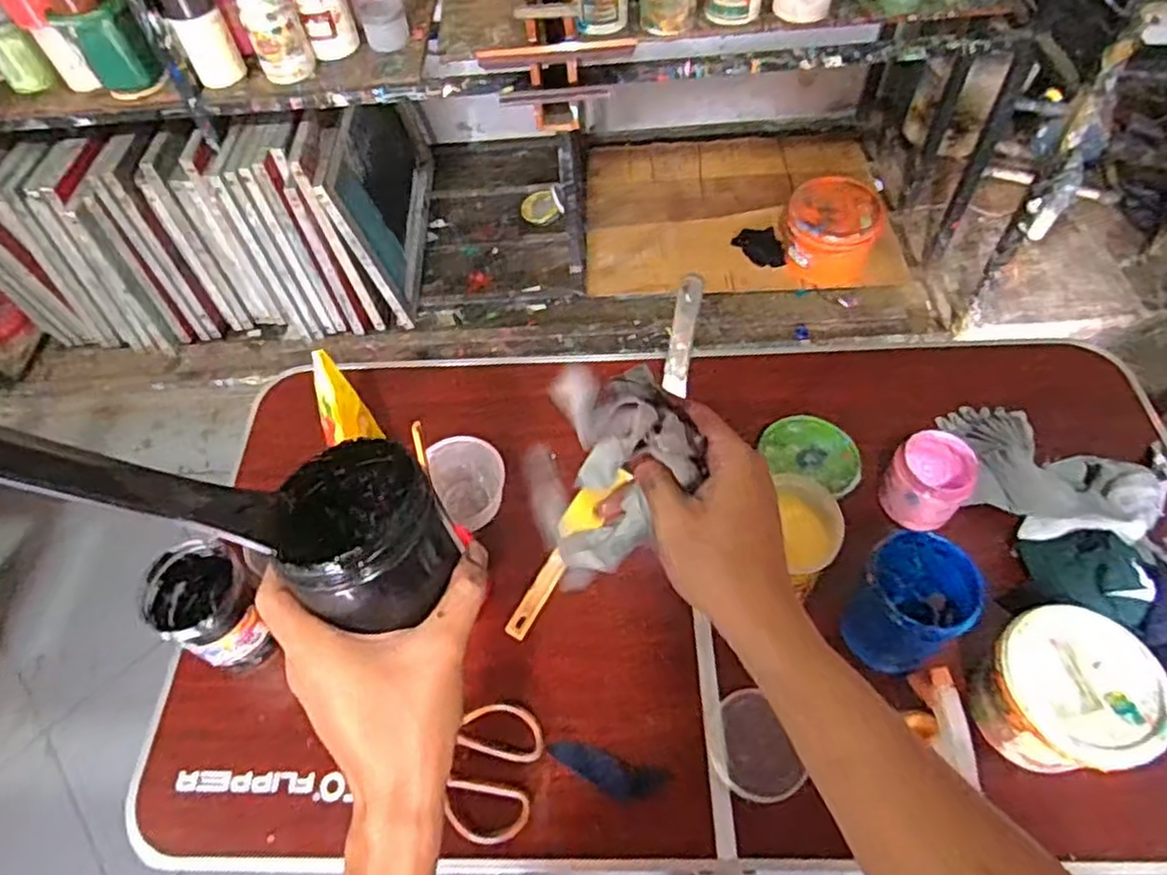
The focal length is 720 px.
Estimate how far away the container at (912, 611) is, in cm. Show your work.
Edges: (850, 652), (966, 552)
True span ≈ 15.9 cm
Span in the image = √((966 - 850)² + (652 - 552)²) = 153 px
Distance = focal length × true span / span in the image = 720 × 15.9 / 153 = 74.8 cm
